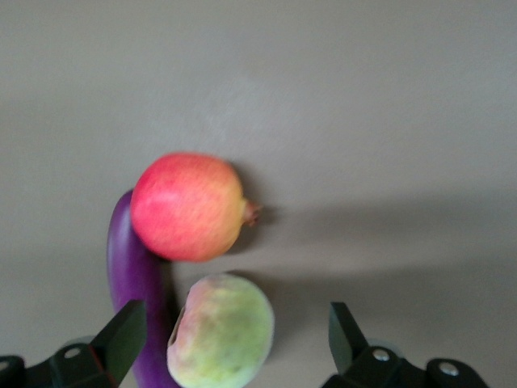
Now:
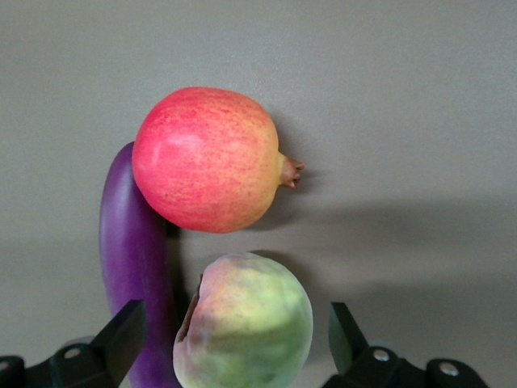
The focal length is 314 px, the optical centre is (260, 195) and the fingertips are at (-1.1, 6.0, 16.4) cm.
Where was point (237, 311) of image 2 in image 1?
[211, 321]
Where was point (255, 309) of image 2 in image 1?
[225, 319]
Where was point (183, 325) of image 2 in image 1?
[173, 332]
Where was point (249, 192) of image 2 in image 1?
[216, 234]
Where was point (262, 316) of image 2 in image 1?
[230, 324]
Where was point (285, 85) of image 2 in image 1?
[248, 140]
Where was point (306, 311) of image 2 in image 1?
[265, 318]
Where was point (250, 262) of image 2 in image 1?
[222, 282]
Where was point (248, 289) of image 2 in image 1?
[220, 304]
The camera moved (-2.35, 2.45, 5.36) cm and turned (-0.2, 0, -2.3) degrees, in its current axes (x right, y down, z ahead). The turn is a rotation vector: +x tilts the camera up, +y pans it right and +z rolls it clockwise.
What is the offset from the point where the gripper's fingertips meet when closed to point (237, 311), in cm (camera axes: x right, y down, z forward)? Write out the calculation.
In image 1: (211, 321)
Lens distortion: small
With the camera's turn undone = (211, 321) rotated by (0.2, 0, 2.3) degrees = (206, 318)
Shift in x = 206 - 237 = -31 px
Pixels from centre = 206 - 260 = -54 px
Depth = (focal length * move right - pixels from centre * move ahead) / shift = (314 * (-2.35) - (-54) * 5.36) / (-31) = (-737.9 - (-289.44)) / (-31) = -448.46 / (-31) = 14.5 cm
Right of the camera = (x - centre x) * depth / focal length = (237 - 260) * 14.5 / 314 = -1.1 cm
Down from the camera = (y - centre y) * depth / focal length = (311 - 195) * 14.5 / 314 = 5.4 cm
From the fingertips = (right, down, depth) - fingertips = (-1.1, 5.4, 14.5) - (-1.1, 6.0, 16.4) = (0.0, -0.6, -1.9) cm
Would the fingertips close on that exact spot? yes
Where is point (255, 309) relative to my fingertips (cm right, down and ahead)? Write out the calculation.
In image 1: (225, 319)
Lens distortion: small
With the camera's turn undone = (225, 319) rotated by (0.2, 0, 2.3) degrees = (220, 316)
Shift in x = 220 - 255 = -35 px
Pixels from centre = 220 - 260 = -40 px
Depth = (focal length * move right - pixels from centre * move ahead) / shift = (314 * (-2.35) - (-40) * 5.36) / (-35) = (-737.9 - (-214.4)) / (-35) = -523.5 / (-35) = 15.0 cm
Right of the camera = (x - centre x) * depth / focal length = (255 - 260) * 15.0 / 314 = -0.2 cm
Down from the camera = (y - centre y) * depth / focal length = (309 - 195) * 15.0 / 314 = 5.4 cm
From the fingertips = (right, down, depth) - fingertips = (-0.2, 5.4, 15.0) - (-1.1, 6.0, 16.4) = (0.9, -0.6, -1.4) cm
Would the fingertips close on that exact spot? yes
